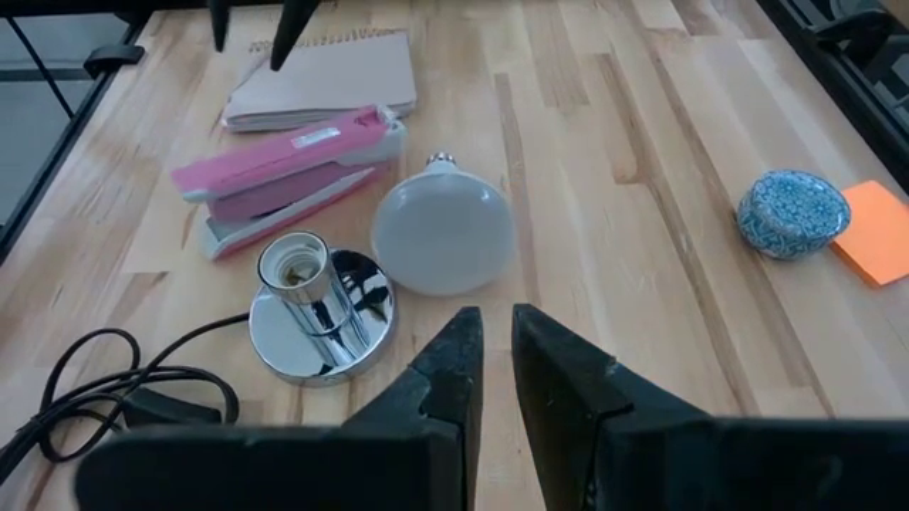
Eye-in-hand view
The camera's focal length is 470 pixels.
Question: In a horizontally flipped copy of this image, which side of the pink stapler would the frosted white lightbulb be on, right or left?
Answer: left

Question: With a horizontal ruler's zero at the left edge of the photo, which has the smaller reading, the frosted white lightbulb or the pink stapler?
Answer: the pink stapler

